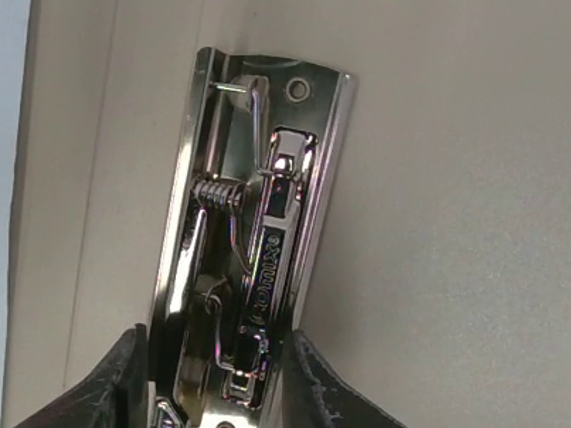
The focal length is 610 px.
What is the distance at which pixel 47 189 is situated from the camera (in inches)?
5.94

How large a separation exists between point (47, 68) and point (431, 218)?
98 millimetres

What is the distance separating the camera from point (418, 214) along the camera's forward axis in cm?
14.4

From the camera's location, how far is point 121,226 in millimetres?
150

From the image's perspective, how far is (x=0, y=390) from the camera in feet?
0.52

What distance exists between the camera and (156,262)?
151 millimetres

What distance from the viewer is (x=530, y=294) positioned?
14.3cm

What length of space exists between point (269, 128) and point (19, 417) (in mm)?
104

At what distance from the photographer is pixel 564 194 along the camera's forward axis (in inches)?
5.52

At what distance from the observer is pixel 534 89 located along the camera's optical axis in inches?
5.44

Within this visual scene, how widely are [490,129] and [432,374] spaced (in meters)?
0.06

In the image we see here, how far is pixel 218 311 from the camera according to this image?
14.4 cm

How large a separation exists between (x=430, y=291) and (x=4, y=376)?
0.11 meters

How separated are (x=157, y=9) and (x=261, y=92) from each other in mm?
32

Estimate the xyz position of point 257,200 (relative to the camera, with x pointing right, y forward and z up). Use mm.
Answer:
(-7, 144, 3)

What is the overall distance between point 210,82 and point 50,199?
0.167ft

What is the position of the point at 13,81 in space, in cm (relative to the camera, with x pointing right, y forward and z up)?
(-6.7, 14.8, 3.3)

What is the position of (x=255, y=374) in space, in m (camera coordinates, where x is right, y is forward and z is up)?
(-0.007, 0.148, -0.040)
